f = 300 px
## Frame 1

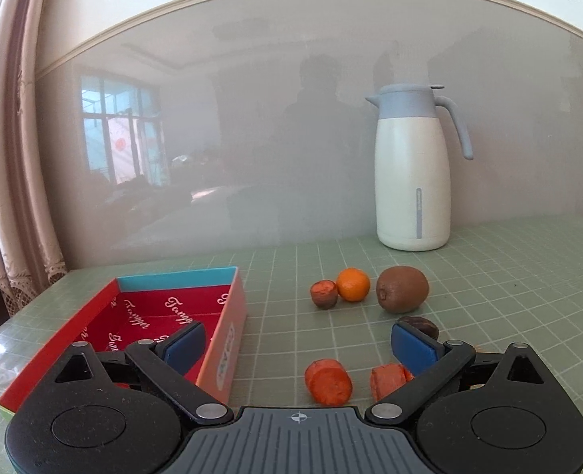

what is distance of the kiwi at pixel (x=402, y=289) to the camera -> 28.1 cm.
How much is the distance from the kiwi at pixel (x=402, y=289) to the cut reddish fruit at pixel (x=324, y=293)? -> 8.6 cm.
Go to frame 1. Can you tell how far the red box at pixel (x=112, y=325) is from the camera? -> 29.9 cm.
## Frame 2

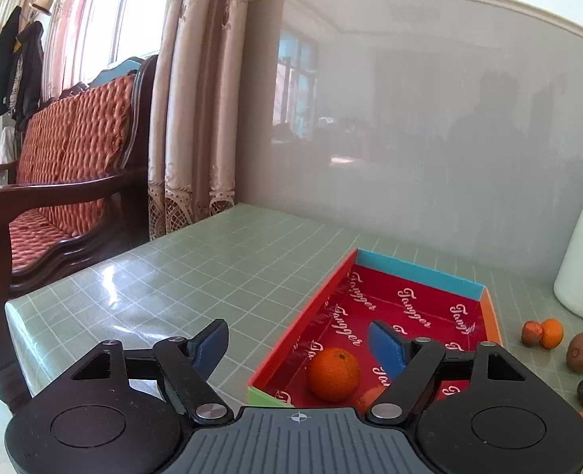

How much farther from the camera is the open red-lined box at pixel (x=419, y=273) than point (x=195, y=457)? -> 28.1 cm.
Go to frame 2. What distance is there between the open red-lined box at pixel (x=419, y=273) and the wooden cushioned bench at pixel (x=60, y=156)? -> 124.4 cm.
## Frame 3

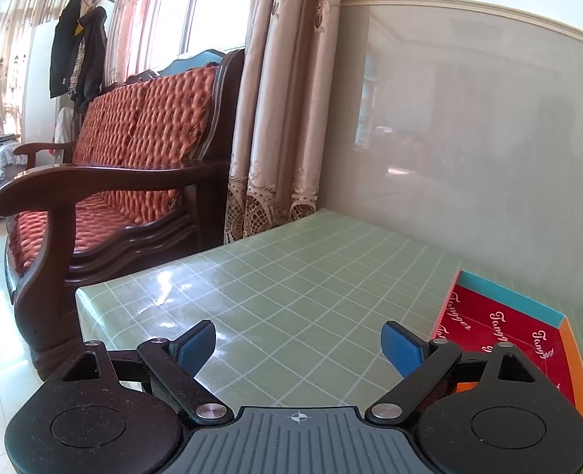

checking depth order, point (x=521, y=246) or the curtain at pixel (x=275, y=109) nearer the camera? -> Point (x=521, y=246).
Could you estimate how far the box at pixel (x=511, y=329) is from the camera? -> 28.7 cm.
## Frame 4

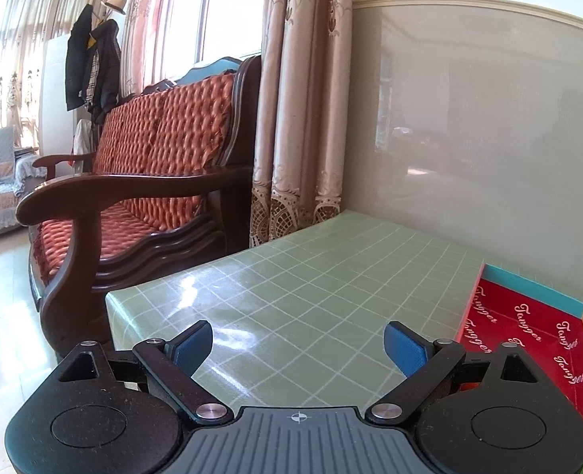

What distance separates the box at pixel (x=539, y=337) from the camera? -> 25.5 cm.
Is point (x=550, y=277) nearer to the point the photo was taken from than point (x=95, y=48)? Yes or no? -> Yes.
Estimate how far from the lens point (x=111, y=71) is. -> 151.0 cm.
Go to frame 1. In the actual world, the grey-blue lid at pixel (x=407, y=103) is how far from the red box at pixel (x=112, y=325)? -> 50.5 cm.
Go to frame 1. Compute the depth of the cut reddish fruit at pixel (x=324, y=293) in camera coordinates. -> 31.9 cm.
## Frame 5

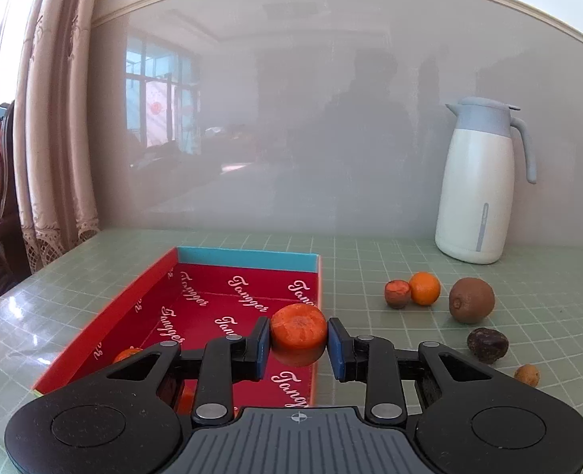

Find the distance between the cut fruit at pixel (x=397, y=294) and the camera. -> 30.3 cm.
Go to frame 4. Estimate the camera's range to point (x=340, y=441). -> 4.9 cm.
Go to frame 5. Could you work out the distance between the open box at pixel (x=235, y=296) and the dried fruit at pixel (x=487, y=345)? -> 26.9 cm.
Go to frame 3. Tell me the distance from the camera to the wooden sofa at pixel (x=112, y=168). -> 49.0 cm.
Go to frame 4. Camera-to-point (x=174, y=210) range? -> 86.0 cm.
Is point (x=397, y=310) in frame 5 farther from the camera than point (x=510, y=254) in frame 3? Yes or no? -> No.
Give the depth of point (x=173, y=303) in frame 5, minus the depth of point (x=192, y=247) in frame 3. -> -43.1 cm.
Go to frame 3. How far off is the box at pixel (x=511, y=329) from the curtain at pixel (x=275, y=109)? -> 58.3 cm.
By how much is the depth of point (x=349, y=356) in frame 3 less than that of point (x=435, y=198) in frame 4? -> 32.8 cm.
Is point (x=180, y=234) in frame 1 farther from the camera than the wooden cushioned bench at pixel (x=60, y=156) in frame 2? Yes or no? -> No.
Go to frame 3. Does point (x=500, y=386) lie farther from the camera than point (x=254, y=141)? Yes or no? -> No.
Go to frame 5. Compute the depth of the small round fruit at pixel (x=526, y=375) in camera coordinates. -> 16.5 cm.
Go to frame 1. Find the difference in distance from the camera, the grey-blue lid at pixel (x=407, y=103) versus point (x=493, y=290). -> 9.7 cm.
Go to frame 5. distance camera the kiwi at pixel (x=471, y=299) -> 26.2 cm.
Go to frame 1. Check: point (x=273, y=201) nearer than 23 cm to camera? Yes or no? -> No.
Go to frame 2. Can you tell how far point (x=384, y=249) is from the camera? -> 50.2 cm.
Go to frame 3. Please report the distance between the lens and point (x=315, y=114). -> 61.7 cm.
